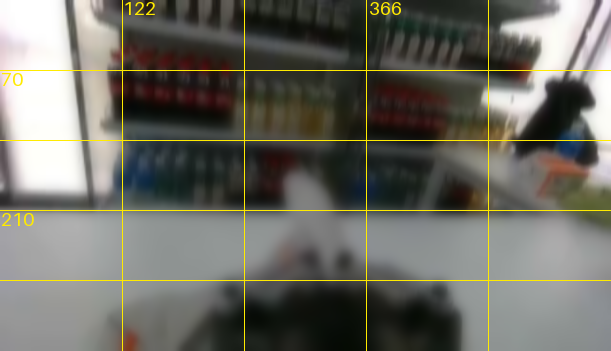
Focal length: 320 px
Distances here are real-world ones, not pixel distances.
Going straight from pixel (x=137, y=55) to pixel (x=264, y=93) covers 0.479 m.
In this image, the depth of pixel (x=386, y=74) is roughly 1.642 m.
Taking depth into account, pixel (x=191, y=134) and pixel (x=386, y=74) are 1.034 m apart.
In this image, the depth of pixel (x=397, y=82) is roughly 1.667 m.
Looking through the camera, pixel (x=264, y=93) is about 1.256 m away.
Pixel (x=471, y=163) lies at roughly 1.135 m from the camera.
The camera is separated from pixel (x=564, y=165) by 0.930 m.
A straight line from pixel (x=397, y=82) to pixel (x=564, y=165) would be 0.921 m long.
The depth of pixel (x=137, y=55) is 1.149 m.
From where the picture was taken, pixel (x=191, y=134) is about 1.195 m away.
